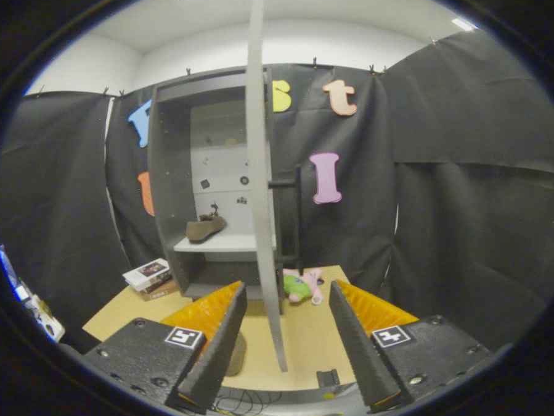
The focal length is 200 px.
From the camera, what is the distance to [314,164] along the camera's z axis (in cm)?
84.5

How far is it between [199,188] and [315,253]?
62.9 centimetres

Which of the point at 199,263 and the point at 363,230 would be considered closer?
the point at 199,263

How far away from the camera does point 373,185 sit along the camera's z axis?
874mm

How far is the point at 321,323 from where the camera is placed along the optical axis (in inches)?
20.53

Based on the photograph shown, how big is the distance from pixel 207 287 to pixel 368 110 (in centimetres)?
108.2

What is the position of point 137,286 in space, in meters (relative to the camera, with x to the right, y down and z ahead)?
(-0.548, 0.345, 0.589)

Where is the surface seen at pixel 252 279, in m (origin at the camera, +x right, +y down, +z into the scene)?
(-0.080, 0.270, 0.623)

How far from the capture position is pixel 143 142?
0.829m

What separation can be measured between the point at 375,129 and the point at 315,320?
0.959m

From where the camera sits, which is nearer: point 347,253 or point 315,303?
point 315,303

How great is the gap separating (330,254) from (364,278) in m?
0.279

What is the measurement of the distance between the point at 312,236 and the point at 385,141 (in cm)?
63.6

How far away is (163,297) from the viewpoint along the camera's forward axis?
0.663 metres

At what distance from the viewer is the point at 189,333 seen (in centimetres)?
6.6

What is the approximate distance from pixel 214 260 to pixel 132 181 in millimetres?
676

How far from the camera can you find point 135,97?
0.779 meters

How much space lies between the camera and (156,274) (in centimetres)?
68.9

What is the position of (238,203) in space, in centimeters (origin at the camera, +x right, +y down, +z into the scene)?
(-12.6, -1.8, 65.5)

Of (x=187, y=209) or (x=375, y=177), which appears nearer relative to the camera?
(x=187, y=209)

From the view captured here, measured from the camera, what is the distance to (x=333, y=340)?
43.3 centimetres
